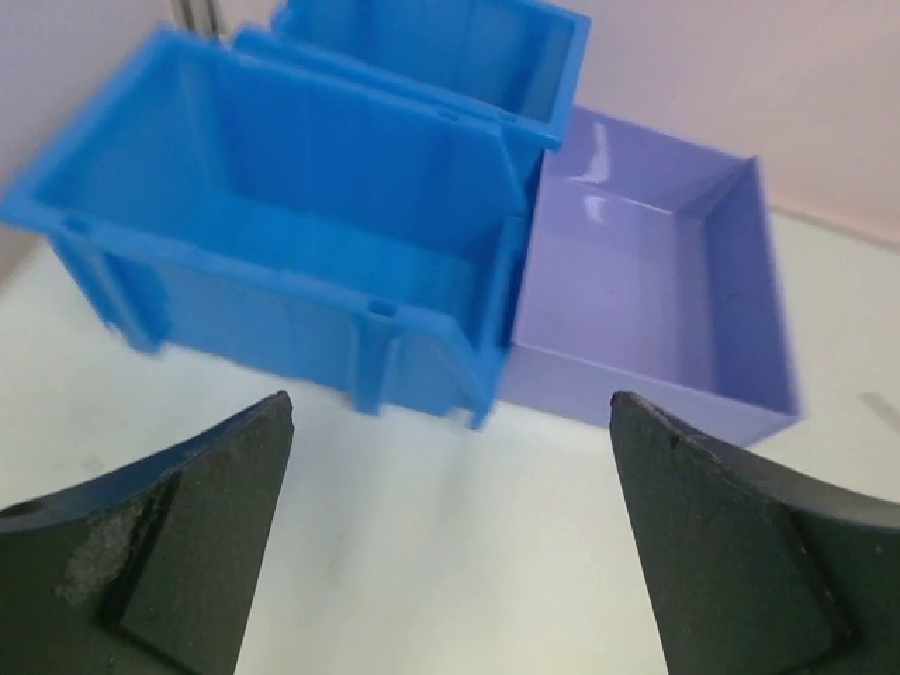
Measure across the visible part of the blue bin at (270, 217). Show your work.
Actual size ≈ 16.8 cm
Edges: (230, 359), (311, 73)
Size in the image = √((311 - 230)² + (359 - 73)²) = 297 px
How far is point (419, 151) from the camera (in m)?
0.331
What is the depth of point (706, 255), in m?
0.445
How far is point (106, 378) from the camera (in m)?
0.310
